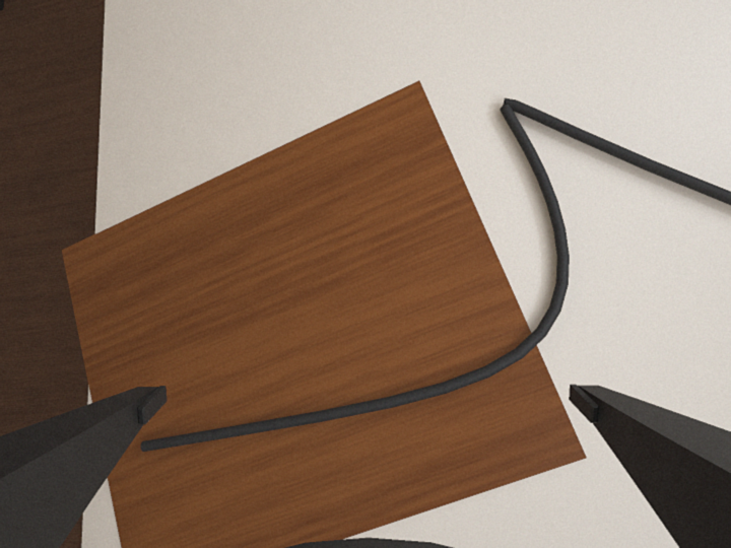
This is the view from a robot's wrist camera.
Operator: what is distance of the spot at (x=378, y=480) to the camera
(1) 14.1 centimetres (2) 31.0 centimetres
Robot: 2
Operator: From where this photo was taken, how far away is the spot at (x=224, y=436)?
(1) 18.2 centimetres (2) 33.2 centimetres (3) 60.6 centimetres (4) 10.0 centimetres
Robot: 2
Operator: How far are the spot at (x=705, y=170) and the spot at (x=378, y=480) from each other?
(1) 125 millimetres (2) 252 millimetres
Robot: 2
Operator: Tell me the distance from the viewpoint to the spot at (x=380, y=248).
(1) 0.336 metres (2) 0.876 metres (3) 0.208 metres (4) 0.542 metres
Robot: 1
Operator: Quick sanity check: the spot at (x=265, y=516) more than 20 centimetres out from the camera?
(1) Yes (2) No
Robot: 1
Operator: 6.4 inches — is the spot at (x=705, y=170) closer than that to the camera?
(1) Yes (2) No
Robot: 2
